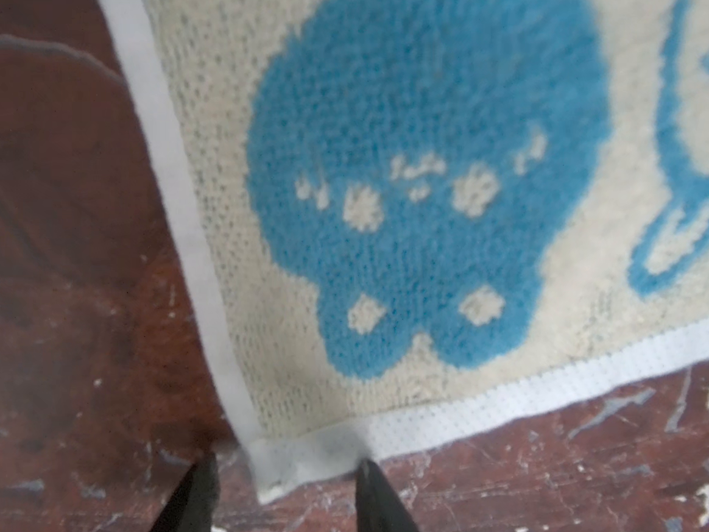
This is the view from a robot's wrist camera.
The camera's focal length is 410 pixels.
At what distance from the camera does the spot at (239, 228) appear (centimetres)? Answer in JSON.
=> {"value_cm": 7.0}
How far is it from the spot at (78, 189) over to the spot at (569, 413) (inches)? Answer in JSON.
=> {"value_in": 4.6}
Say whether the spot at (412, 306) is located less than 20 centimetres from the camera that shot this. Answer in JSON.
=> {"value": true}
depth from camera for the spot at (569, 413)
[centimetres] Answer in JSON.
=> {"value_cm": 11.1}
